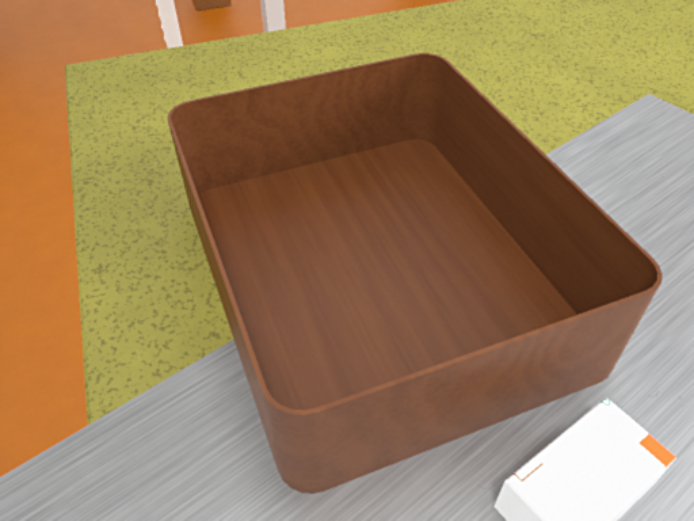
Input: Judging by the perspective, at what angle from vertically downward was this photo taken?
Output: approx. 44 deg
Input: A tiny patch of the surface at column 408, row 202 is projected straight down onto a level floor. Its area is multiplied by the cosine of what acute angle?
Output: approx. 0 deg
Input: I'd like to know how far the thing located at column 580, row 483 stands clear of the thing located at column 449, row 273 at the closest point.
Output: approx. 0.7in
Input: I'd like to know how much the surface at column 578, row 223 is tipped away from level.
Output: approx. 90 deg
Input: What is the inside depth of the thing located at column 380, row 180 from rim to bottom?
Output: approx. 2.4in
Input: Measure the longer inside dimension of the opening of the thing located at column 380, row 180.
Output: approx. 8.0in
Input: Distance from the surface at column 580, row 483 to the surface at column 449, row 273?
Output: approx. 5.2in
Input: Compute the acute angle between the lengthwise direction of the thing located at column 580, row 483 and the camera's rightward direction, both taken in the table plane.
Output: approx. 36 deg
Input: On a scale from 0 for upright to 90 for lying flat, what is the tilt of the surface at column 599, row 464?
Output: approx. 90 deg
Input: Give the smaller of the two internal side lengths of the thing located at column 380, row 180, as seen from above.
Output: approx. 6.5in
